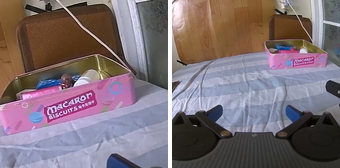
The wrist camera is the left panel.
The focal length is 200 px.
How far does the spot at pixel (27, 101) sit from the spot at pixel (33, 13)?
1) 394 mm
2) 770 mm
1) 394 mm
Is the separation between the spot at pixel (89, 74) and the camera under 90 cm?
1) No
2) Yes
2) Yes
